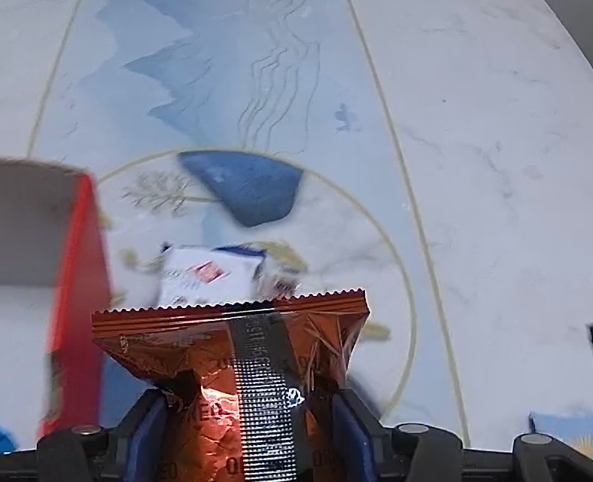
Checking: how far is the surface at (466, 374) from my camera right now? about 0.342m
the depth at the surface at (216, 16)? about 0.522m
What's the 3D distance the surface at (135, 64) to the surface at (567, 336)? about 0.411m
